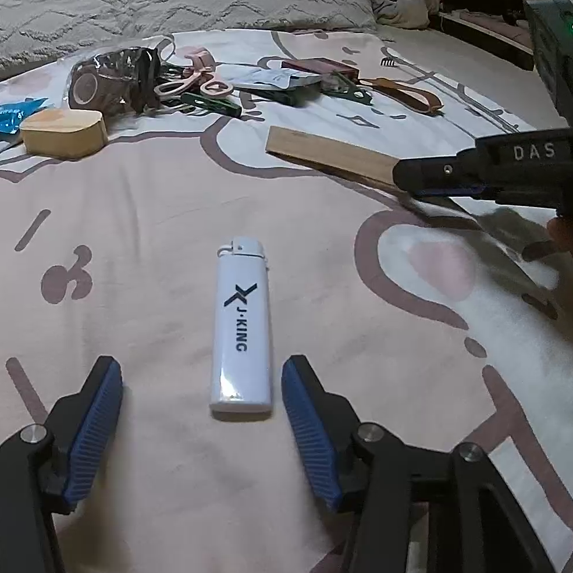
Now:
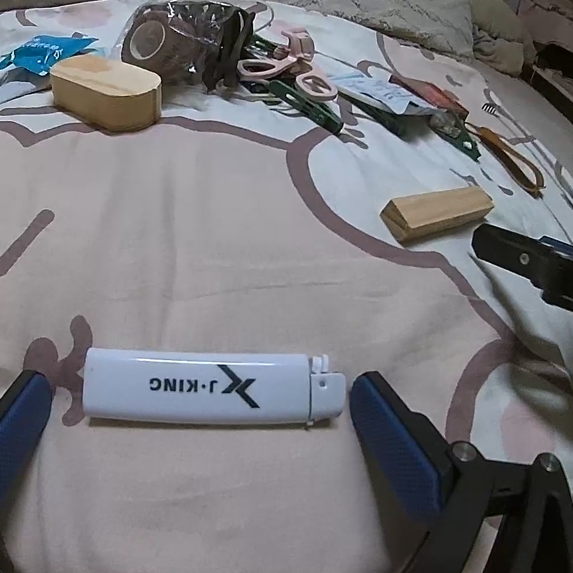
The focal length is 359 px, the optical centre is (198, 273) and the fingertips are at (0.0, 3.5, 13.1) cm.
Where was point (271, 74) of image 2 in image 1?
[181, 89]
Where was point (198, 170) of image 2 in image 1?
[142, 164]
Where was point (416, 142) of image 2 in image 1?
[307, 105]
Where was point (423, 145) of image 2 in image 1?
[313, 105]
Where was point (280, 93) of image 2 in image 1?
[191, 101]
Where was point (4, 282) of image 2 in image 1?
[24, 253]
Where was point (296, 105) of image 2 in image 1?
[204, 106]
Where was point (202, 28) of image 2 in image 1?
[122, 69]
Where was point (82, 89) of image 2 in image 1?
[48, 133]
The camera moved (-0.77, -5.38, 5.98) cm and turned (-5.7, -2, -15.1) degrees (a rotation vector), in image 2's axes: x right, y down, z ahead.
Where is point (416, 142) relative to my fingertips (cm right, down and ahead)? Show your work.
Match in image 1: (307, 105)
Lens distortion: too large to triangulate
Estimated depth ≈ 20.9 cm
Right of the camera ≈ 15.6 cm
Down from the camera ≈ -9.3 cm
From the fingertips = (right, down, depth) - fingertips = (15.6, -9.3, 20.9) - (0.0, 3.5, 13.1) = (15.6, -12.8, 7.8) cm
Between the fingers? no
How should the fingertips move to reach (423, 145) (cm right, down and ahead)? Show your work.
Match in image 1: (313, 105)
Lens distortion: too large to triangulate
Estimated depth ≈ 20.9 cm
Right of the camera ≈ 16.2 cm
Down from the camera ≈ -9.2 cm
From the fingertips = (right, down, depth) - fingertips = (16.2, -9.2, 20.9) - (0.0, 3.5, 13.1) = (16.2, -12.7, 7.8) cm
Between the fingers? no
